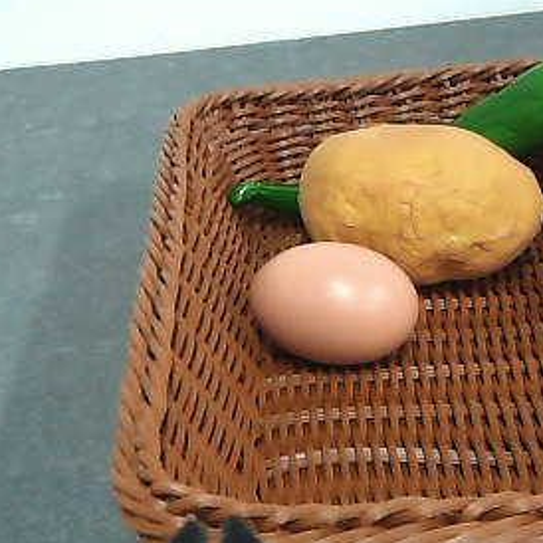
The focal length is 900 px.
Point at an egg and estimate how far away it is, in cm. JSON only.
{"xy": [333, 300], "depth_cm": 30.5}
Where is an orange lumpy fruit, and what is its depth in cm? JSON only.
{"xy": [425, 197], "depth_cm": 32.8}
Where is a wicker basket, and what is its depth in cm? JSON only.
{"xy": [456, 518], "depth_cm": 19.4}
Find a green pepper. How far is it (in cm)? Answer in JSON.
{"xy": [536, 98], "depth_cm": 37.3}
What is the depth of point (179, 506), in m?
0.203
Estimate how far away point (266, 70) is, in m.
0.646
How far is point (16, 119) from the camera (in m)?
0.612
